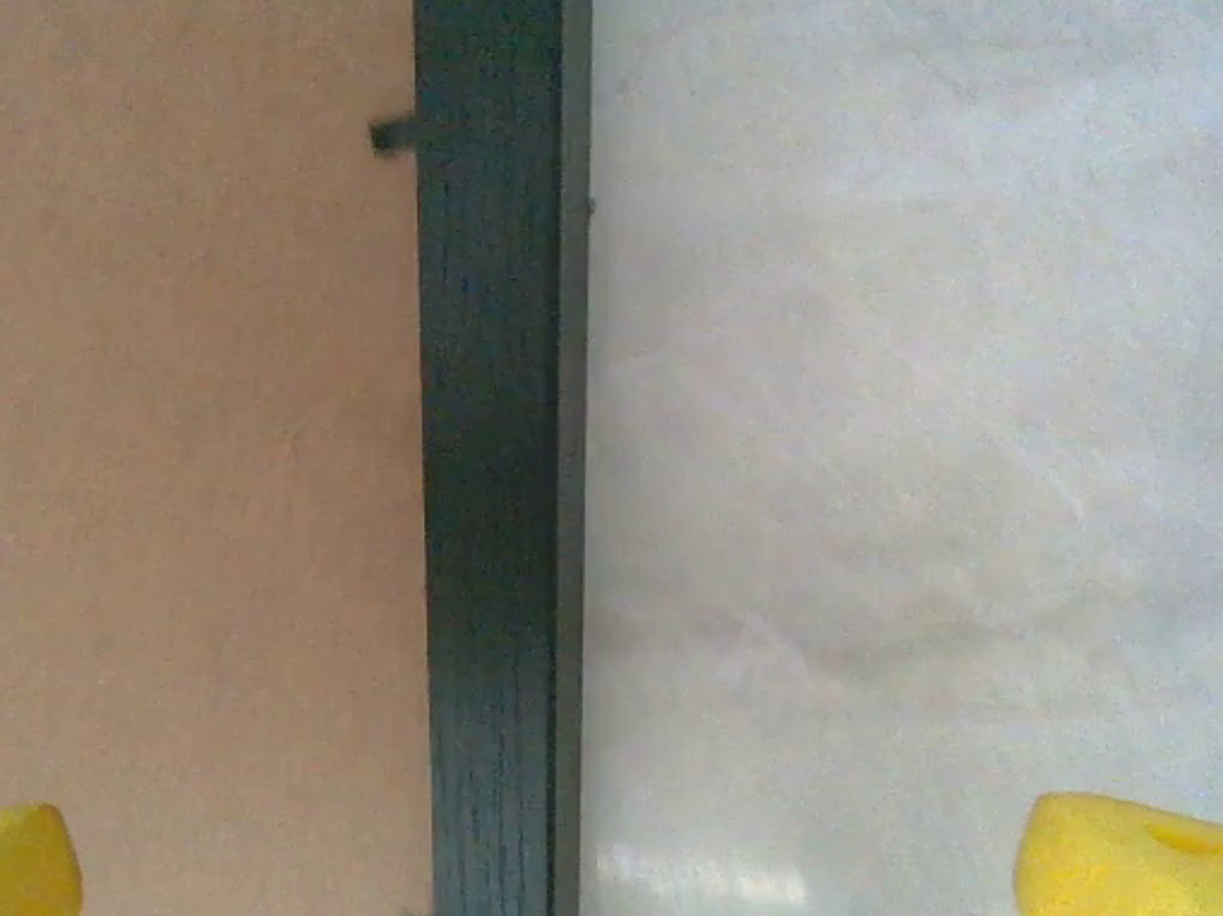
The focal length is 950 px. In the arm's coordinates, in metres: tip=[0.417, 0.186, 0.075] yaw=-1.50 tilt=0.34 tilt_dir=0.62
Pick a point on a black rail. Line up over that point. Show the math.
Black rail: pixel (490, 519)
Going straight down, the gripper lands at: (607, 649)
Gap right in the picture ~ -0.015 m
Gap up in the picture ~ 0.025 m
Picture right, in the arm's axes = (cos(yaw), sin(yaw)) = (cos(-1.50), sin(-1.50)) = (0.071, -0.997)
Picture up, in the arm's axes = (-sin(yaw), cos(yaw)) = (0.997, 0.071)
Move = gap right * picture right + gap up * picture up = -0.015 * (0.071, -0.997) + 0.025 * (0.997, 0.071) = (0.024, 0.017) m
Goal = tip + move = (0.417, 0.186) + (0.024, 0.017) = (0.441, 0.203) m
Distance to move = sqrt(0.024**2 + 0.017**2) = 0.029 m
Lined up to begin with (within 0.02 m)? 0.029 >= 0.02, so no
